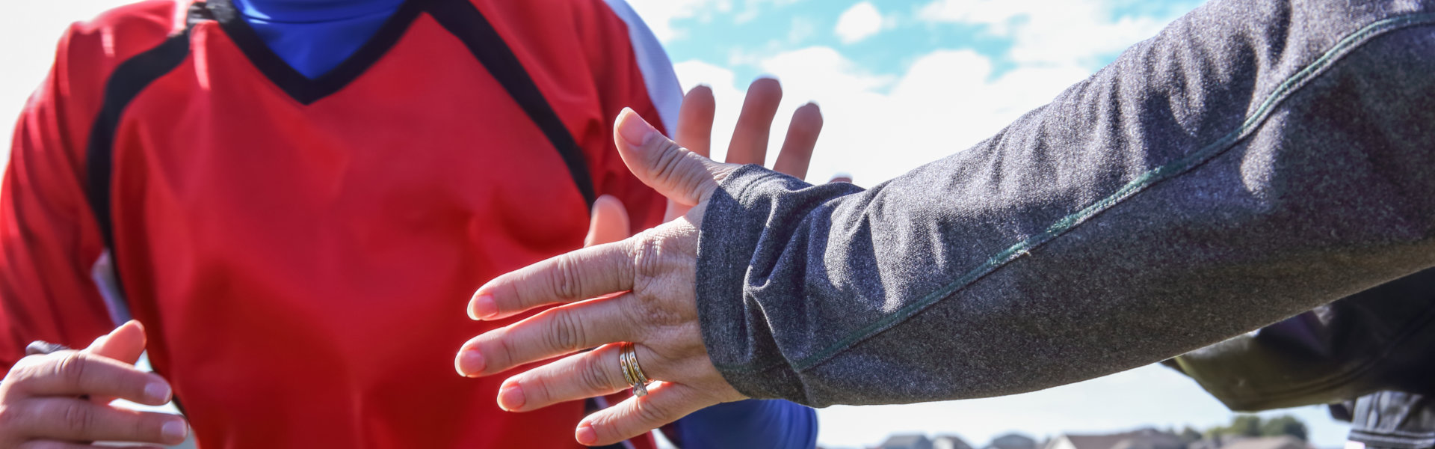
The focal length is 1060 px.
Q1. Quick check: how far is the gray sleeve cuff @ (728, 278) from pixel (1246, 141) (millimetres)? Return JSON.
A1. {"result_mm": 210}

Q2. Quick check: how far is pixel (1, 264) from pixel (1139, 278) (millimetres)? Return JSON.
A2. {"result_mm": 645}

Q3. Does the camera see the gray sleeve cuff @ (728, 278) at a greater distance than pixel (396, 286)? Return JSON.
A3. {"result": false}

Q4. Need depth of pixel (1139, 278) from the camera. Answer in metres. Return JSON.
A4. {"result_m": 0.373}

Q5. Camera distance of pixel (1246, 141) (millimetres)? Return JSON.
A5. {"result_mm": 349}

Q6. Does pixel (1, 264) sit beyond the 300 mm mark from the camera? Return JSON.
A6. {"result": true}

